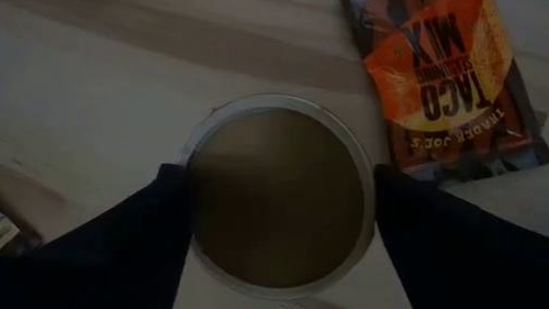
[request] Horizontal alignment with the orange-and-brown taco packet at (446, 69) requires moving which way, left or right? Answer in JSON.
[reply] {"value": "right"}
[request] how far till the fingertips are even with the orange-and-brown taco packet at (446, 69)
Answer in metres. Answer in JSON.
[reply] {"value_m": 0.085}
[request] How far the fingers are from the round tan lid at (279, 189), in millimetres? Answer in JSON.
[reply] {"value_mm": 16}
